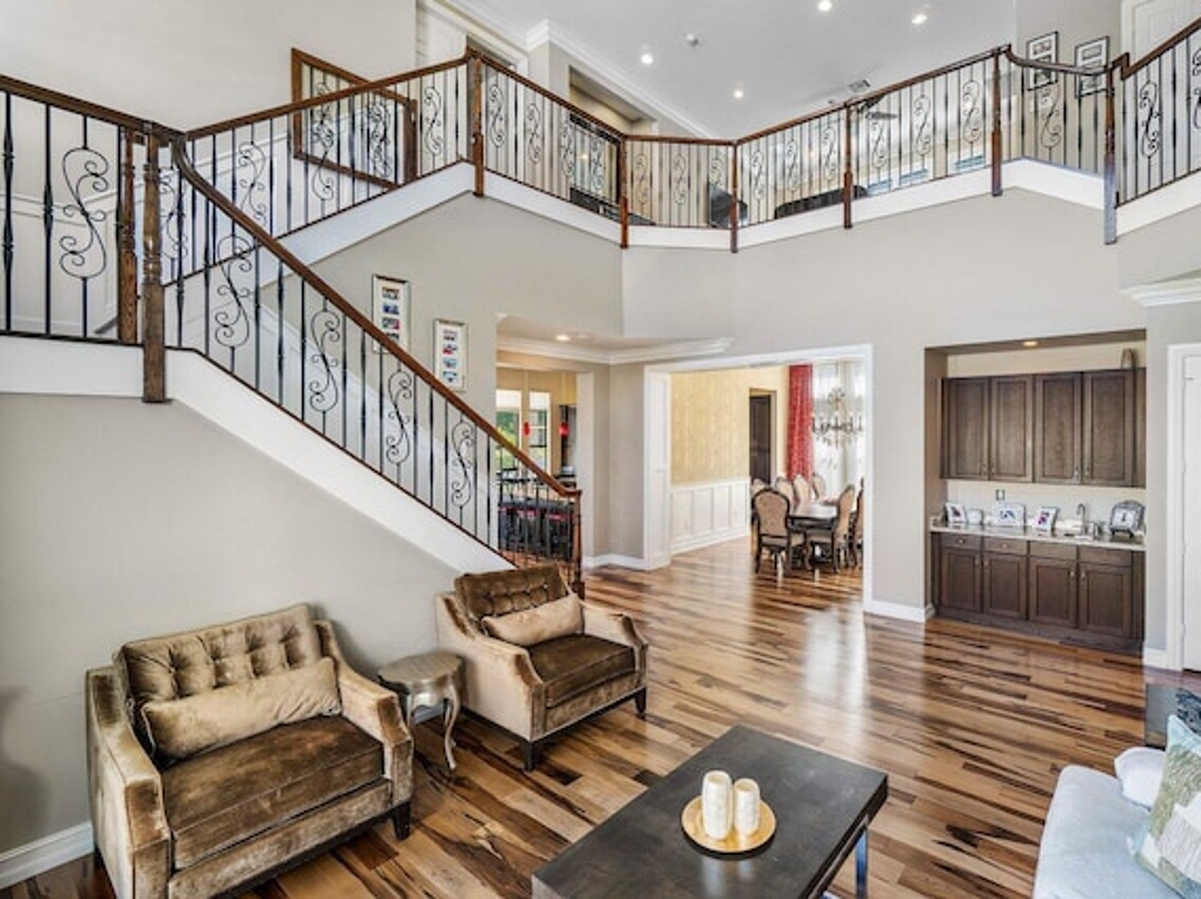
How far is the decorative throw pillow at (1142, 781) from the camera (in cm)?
200.4
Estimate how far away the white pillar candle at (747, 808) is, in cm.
189.8
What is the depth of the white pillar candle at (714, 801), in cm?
188.9
